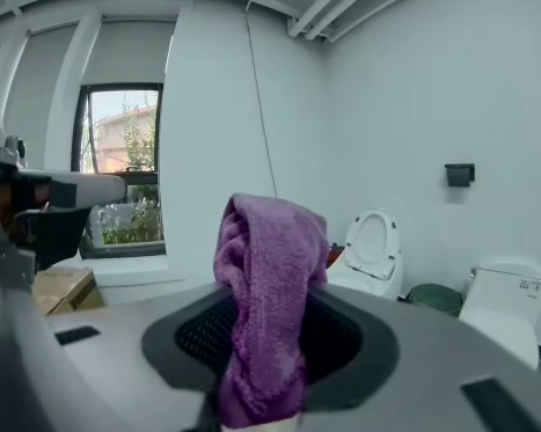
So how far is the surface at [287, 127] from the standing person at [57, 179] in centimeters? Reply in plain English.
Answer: I don't see any standing person in this image.
Can you see a purple cloth?
Answer: yes
